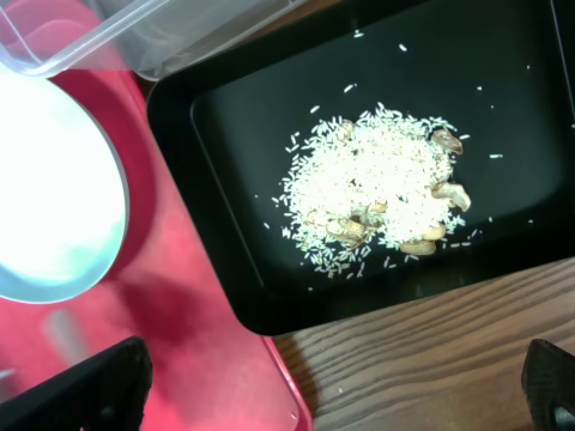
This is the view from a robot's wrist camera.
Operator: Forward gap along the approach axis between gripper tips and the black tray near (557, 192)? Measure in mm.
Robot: Roughly 178 mm
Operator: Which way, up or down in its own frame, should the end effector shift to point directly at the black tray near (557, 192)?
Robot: Down
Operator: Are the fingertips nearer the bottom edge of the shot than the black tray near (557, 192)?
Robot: Yes
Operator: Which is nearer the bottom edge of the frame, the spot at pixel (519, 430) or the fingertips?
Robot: The spot at pixel (519, 430)
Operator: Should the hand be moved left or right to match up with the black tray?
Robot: Right
